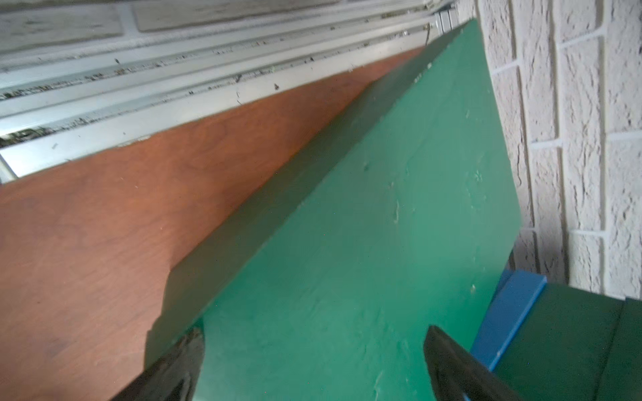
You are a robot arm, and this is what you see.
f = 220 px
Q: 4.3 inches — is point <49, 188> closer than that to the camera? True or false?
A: False.
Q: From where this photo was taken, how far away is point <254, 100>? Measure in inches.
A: 9.8 inches.
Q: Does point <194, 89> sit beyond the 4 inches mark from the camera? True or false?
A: True.
